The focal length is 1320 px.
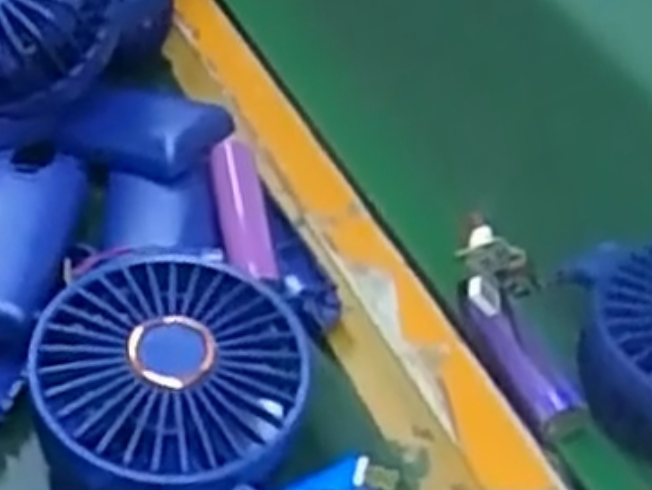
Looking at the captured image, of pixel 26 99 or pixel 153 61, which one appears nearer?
pixel 26 99

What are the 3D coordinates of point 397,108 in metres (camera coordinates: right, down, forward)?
(0.061, -0.115, 1.109)

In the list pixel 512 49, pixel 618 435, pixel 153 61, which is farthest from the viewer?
pixel 512 49

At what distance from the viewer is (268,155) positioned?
557 millimetres

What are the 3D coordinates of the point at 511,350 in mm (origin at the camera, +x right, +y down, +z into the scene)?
(66, 38, 477)

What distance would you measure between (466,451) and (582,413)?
0.05 meters

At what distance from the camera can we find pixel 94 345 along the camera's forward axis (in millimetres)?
416

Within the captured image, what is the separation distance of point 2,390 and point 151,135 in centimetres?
12.3

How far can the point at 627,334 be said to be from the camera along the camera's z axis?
46.2 centimetres

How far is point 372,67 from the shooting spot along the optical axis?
1.08 m

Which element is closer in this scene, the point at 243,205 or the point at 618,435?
the point at 618,435

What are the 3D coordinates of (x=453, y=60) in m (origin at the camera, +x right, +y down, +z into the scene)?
(0.103, -0.150, 1.061)

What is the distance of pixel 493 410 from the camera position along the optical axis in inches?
18.36

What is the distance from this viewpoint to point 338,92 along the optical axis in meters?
1.10

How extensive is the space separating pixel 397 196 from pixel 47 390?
2.559ft

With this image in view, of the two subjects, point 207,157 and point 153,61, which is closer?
point 207,157

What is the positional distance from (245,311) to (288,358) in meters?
0.02

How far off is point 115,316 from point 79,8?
142 millimetres

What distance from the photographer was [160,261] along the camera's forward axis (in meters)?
0.45

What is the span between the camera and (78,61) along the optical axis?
1.661 ft

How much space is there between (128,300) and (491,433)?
132 mm

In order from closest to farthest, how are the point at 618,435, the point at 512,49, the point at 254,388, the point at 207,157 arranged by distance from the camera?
the point at 254,388 → the point at 618,435 → the point at 207,157 → the point at 512,49

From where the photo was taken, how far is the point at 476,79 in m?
1.07
